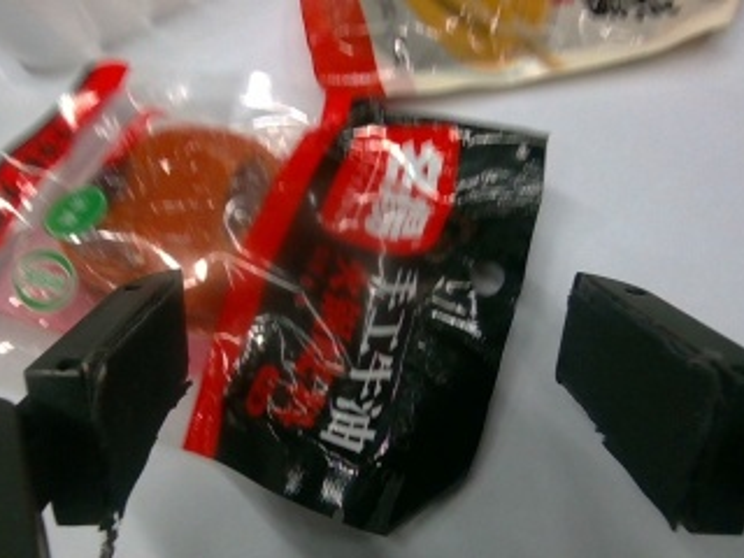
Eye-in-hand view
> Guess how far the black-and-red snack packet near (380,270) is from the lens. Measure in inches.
4.9 in
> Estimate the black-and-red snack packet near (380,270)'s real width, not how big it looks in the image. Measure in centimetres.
6.4 cm
